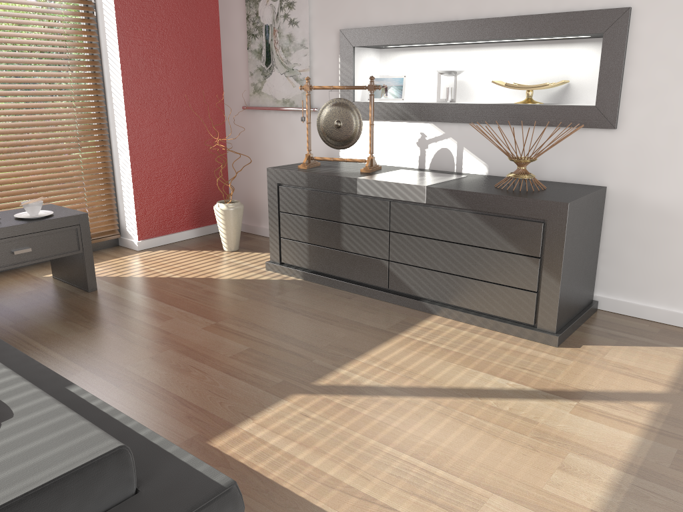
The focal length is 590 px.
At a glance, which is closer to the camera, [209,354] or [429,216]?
[209,354]

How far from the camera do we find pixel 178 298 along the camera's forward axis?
3.05 m

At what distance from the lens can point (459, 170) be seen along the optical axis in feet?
10.5

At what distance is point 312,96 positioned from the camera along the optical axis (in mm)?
3754

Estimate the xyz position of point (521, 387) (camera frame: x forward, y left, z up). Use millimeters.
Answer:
(2142, -653, -475)

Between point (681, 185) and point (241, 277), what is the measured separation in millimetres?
2245

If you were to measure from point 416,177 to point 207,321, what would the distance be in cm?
124

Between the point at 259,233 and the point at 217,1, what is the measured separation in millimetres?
1631

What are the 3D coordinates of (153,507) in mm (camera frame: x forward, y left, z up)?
(1262, 402, -536)

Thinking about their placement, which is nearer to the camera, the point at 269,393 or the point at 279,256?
the point at 269,393

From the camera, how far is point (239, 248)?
3988 mm

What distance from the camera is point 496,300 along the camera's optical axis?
103 inches

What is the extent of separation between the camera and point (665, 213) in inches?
103

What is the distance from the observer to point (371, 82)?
3.10 m

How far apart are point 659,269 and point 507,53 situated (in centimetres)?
136

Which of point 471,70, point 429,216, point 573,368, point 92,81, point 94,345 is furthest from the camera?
point 92,81

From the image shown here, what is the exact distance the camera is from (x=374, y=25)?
3.35 m

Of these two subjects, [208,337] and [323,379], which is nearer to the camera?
[323,379]

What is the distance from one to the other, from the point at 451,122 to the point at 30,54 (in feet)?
7.95

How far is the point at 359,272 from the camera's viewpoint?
309 centimetres

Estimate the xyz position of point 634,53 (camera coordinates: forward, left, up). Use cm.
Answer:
(256, -127, 88)

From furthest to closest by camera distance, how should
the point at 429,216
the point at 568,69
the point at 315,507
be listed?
the point at 568,69 > the point at 429,216 > the point at 315,507

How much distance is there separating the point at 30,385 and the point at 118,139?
8.57 feet
